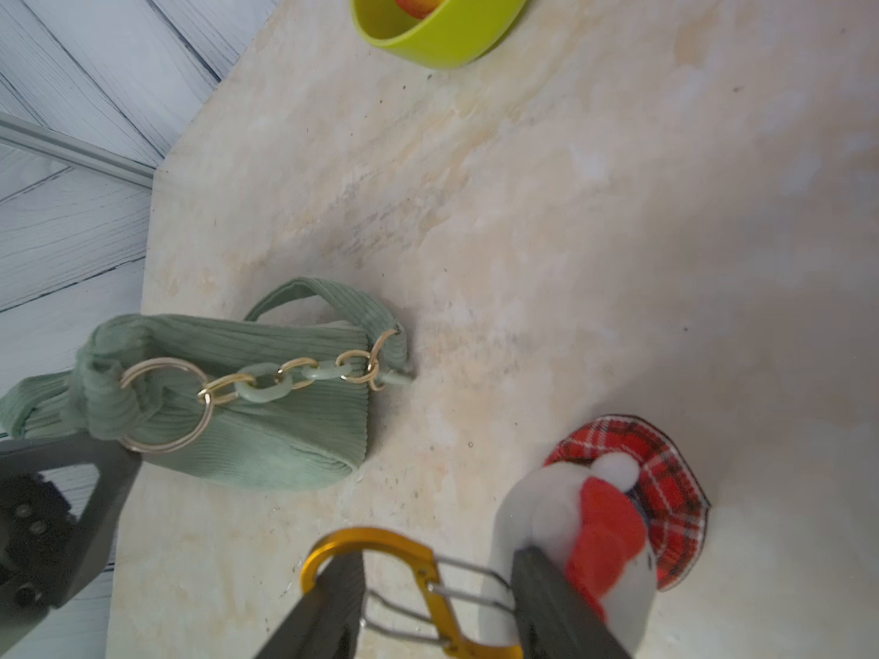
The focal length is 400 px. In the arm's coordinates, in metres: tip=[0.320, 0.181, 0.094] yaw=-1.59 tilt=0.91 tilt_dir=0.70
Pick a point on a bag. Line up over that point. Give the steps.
Bag: at (266, 442)
Going straight down, the gripper lands at: (449, 554)
Error right in the picture: about -0.122 m
Error up in the picture: about 0.015 m
Picture right, in the arm's axes = (cos(yaw), sin(yaw)) = (cos(-1.59), sin(-1.59)) = (-0.019, -1.000)
Picture up, in the arm's axes = (-sin(yaw), cos(yaw)) = (1.000, -0.019)
Move = error right * picture right + error up * picture up = -0.122 * (-0.019, -1.000) + 0.015 * (1.000, -0.019) = (0.017, 0.122) m
Goal = tip + move = (0.320, 0.181) + (0.017, 0.122) = (0.337, 0.303) m
Length of the move = sqrt(0.017^2 + 0.122^2) = 0.123 m
Lined up before the move (within 0.02 m)? 0.123 >= 0.02, so no
